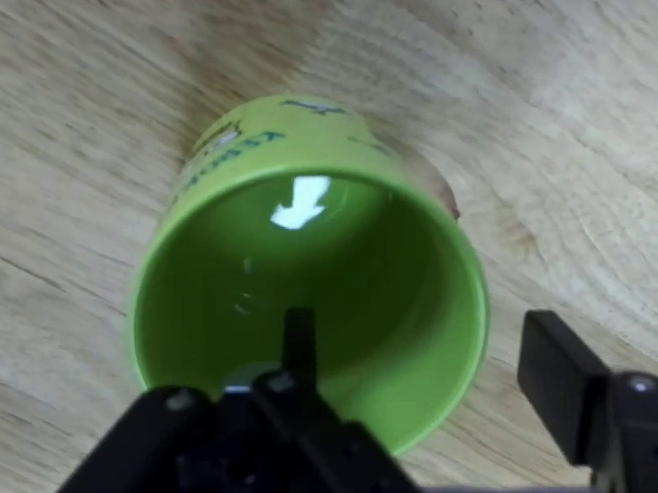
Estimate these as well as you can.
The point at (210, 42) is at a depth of 21.6 centimeters.
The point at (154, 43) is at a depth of 21.4 centimeters.
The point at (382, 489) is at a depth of 8.7 centimeters.
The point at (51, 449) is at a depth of 27.4 centimeters.
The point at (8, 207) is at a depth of 23.1 centimeters.
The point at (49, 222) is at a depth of 23.4 centimeters.
